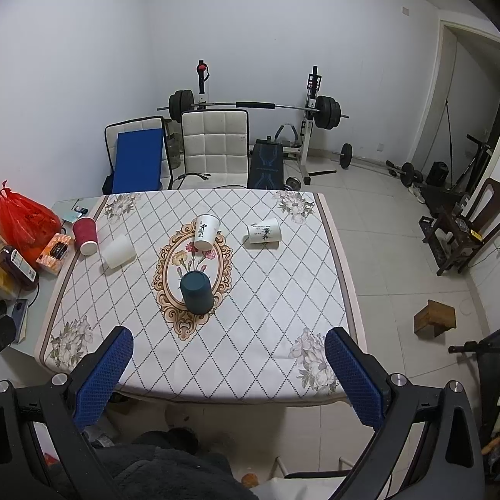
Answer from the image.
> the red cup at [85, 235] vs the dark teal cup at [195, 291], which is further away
That's the red cup.
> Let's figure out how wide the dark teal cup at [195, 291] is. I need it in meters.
Approximately 0.067 meters.
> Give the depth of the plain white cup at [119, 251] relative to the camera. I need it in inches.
That's 24.8 inches.
